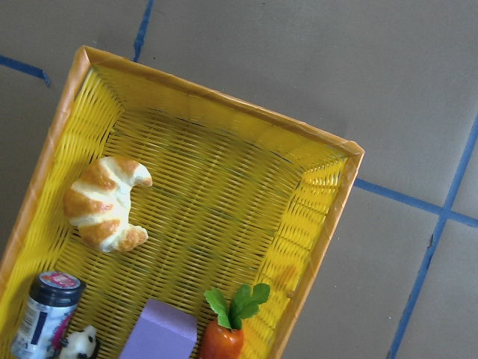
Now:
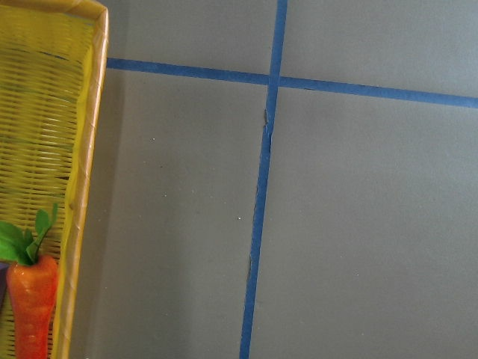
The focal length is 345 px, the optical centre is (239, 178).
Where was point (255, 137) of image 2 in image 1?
[418, 255]
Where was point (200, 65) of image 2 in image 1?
[391, 187]
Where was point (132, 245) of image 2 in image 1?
[298, 321]
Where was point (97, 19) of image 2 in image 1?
[353, 156]
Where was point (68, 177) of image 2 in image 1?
[262, 255]
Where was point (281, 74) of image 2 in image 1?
[452, 209]
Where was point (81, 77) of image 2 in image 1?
[298, 178]
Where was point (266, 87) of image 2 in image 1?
[437, 216]
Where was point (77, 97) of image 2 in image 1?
[289, 192]
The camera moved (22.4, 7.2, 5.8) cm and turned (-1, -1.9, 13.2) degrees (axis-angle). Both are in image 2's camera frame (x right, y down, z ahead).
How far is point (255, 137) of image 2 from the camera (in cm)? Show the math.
Same point in image 1: (418, 255)
Lens distortion: small
Without the rotation = (418, 255) rotated by (1, 1.9, -13.2) degrees = (445, 205)
Shift in x = 445 - 255 = 190 px
Pixels from centre = 445 - 239 = 206 px
Depth = (focal length * move right - pixels from centre * move ahead) / shift = (345 * 22.4 - 206 * 5.8) / 190 = (7728 - 1194.8) / 190 = 6533.2 / 190 = 34.4 cm
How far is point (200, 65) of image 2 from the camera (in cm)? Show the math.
Same point in image 1: (391, 187)
Lens distortion: small
Without the rotation = (391, 187) rotated by (1, 1.9, -13.2) degrees = (402, 144)
Shift in x = 402 - 200 = 202 px
Pixels from centre = 402 - 239 = 163 px
Depth = (focal length * move right - pixels from centre * move ahead) / shift = (345 * 22.4 - 163 * 5.8) / 202 = (7728 - 945.4) / 202 = 6782.6 / 202 = 33.6 cm
